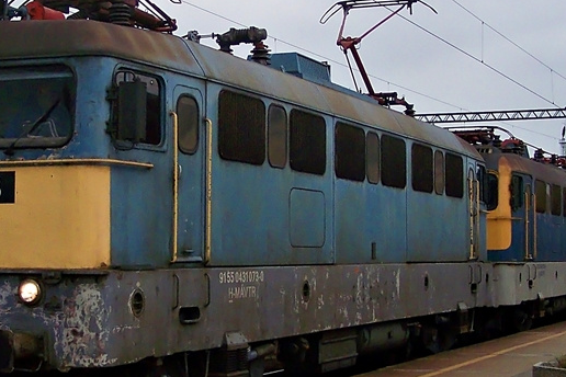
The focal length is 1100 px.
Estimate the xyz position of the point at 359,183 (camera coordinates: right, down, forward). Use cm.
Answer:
(90, -6, 1310)

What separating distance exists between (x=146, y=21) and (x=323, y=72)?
3707mm

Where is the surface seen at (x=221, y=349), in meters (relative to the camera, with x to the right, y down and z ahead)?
(-0.57, 1.48, 10.10)

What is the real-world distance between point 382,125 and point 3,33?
619 cm

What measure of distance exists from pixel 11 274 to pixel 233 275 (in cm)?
238

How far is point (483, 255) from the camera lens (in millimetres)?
18149

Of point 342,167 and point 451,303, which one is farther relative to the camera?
point 451,303

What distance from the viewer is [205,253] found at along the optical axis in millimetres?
9679

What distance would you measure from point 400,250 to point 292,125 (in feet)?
12.1

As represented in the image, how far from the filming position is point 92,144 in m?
8.40

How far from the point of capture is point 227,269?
9.99 metres

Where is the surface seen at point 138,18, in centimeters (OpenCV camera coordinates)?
(-131, -155, 994)

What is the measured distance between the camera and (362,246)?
43.1 feet

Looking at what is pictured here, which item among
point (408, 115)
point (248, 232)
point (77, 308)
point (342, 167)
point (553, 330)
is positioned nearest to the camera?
point (77, 308)

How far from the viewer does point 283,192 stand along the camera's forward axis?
36.6ft

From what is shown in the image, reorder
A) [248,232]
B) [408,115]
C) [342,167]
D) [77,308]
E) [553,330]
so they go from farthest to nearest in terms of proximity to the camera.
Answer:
[553,330] > [408,115] > [342,167] > [248,232] > [77,308]

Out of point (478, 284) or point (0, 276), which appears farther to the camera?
point (478, 284)

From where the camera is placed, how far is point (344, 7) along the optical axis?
688 inches

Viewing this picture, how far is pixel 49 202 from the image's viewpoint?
8.37 metres

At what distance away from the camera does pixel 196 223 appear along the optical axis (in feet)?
31.4

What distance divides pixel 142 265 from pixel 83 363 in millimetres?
1003

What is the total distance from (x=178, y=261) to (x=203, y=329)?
697 millimetres

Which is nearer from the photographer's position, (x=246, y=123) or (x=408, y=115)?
(x=246, y=123)
